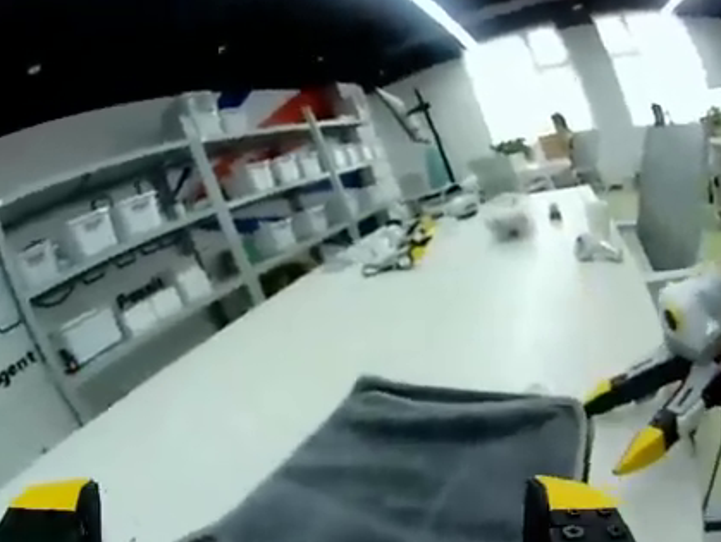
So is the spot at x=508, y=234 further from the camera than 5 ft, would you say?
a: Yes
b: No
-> b
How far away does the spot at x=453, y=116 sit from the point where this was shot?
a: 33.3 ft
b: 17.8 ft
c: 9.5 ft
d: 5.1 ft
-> b
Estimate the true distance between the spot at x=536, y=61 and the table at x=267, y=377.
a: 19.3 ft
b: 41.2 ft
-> a
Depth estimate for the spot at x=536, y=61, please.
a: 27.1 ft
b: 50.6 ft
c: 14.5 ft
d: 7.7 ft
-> c
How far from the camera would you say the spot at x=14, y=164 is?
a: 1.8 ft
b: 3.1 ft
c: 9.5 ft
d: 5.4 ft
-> d
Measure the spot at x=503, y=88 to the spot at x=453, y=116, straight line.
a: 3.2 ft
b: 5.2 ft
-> a
